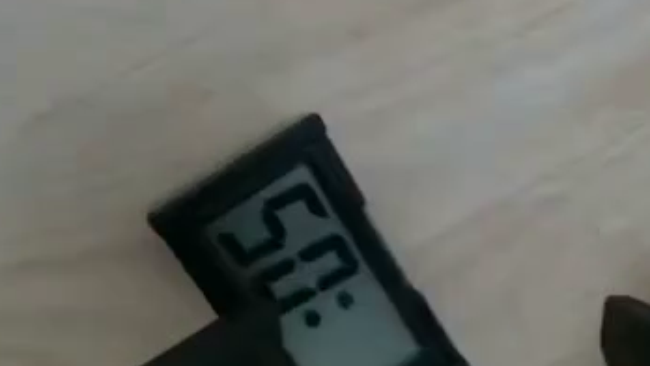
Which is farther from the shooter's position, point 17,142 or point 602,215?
point 602,215

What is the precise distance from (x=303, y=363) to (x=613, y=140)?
0.099 m

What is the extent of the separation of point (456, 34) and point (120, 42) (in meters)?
0.070

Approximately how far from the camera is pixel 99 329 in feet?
0.378

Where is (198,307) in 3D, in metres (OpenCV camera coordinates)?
(-0.025, 0.025, 0.121)

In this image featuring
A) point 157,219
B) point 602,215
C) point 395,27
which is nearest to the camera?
point 157,219

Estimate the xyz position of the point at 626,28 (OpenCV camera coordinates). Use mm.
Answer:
(78, -40, 152)

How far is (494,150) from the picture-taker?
141mm

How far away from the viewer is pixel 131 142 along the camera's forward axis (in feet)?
0.380

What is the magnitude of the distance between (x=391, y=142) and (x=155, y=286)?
5.7cm

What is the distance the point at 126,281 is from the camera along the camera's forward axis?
0.381 ft

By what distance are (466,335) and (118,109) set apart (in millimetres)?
90

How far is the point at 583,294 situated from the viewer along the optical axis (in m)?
0.151

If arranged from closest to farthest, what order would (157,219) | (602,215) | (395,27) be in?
(157,219) < (395,27) < (602,215)

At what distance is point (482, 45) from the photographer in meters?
0.139

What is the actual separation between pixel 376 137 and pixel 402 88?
0.48 inches

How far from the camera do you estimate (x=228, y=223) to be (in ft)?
0.351

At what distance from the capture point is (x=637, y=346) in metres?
0.088

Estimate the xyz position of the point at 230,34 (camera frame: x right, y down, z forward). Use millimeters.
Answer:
(-18, -29, 120)

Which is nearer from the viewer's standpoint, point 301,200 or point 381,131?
point 301,200

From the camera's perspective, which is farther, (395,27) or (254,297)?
(395,27)

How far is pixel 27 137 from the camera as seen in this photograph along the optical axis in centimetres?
11.0
